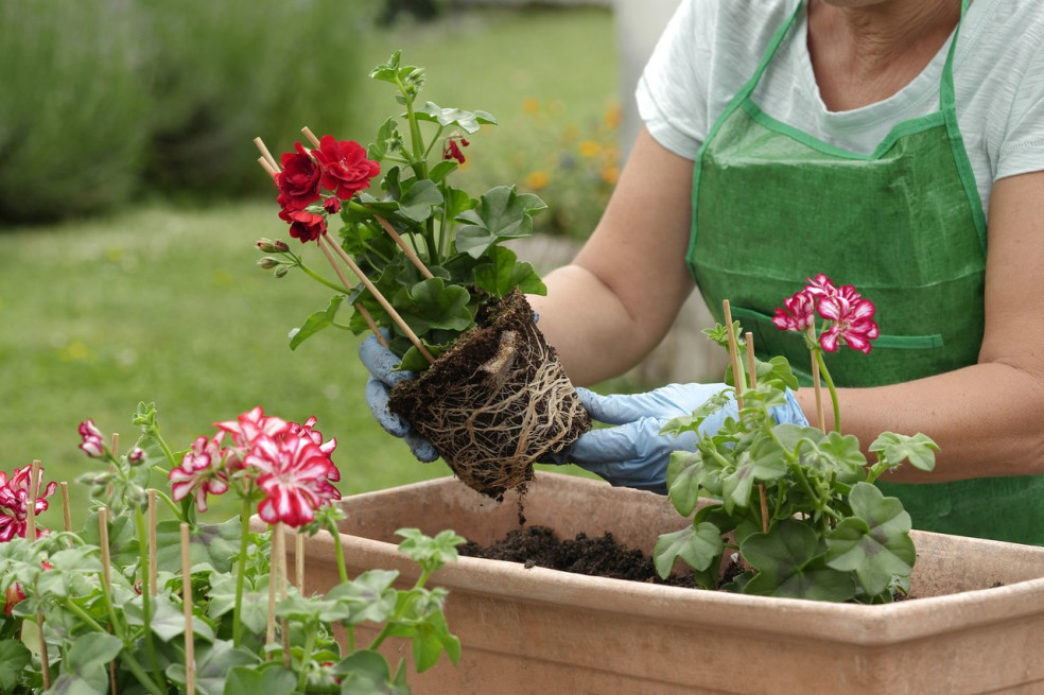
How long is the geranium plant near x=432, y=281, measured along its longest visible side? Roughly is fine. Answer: Somewhere around 1 foot.
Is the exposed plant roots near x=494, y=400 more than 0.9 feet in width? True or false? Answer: False
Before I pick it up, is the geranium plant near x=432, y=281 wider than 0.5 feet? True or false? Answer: True
